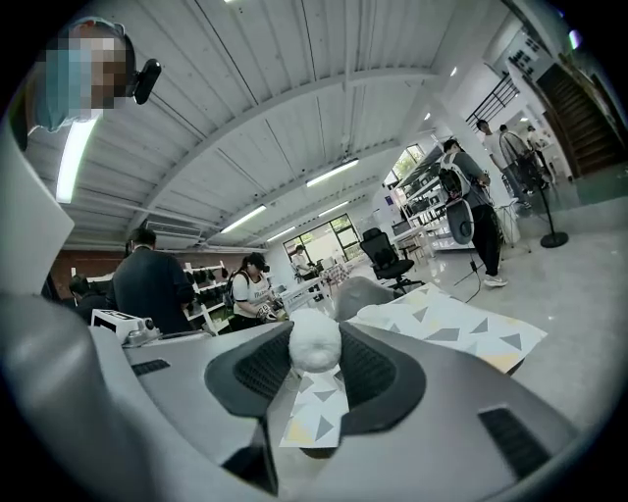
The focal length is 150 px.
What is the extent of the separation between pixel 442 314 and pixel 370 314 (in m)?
0.29

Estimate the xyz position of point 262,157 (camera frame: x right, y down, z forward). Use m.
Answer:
(-0.884, -1.534, 2.167)

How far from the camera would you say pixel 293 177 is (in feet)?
10.36

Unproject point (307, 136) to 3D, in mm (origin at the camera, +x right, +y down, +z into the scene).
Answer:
(-131, -1879, 2126)

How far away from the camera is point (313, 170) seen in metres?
3.17

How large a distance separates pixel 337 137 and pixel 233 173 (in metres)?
1.98

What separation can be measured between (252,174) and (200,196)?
1.06 meters

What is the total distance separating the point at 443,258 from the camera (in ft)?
7.95

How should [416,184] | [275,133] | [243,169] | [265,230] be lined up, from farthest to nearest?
1. [265,230]
2. [416,184]
3. [243,169]
4. [275,133]

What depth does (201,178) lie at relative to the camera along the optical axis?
1899mm

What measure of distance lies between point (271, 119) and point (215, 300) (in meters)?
3.40

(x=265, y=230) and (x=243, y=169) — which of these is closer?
(x=243, y=169)

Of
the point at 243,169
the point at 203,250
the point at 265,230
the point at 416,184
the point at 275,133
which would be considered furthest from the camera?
the point at 265,230

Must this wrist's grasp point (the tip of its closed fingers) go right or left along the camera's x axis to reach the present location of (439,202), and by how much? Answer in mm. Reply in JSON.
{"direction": "right", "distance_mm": 2330}

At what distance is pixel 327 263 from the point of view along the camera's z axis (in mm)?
3863

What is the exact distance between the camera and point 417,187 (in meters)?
2.72

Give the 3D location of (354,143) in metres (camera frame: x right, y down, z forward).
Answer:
(0.844, -2.270, 2.737)

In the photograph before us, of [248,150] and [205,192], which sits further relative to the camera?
[205,192]

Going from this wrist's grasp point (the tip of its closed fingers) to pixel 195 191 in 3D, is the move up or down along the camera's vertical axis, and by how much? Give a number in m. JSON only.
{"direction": "up", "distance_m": 1.051}

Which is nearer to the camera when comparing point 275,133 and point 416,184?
point 275,133

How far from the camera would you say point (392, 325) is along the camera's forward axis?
1.840 ft

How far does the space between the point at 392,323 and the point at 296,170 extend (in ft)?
10.43

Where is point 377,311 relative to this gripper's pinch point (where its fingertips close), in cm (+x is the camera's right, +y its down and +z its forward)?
(28.0, 22.3, 49.2)

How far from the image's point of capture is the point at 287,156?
241.1cm

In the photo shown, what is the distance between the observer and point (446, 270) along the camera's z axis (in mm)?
1948

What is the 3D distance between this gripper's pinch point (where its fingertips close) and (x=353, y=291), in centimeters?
112.6

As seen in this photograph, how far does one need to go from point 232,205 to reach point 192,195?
0.98m
